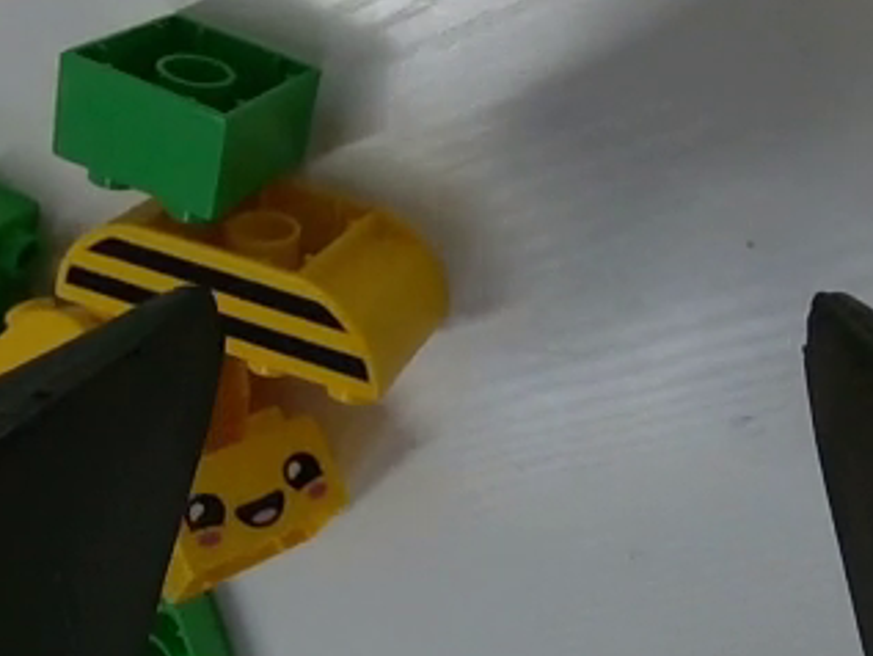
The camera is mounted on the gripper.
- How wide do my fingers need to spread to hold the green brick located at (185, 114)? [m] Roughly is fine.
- 0.04 m
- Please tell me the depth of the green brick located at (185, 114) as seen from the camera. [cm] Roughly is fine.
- 17 cm
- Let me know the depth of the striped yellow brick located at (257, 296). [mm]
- 179 mm
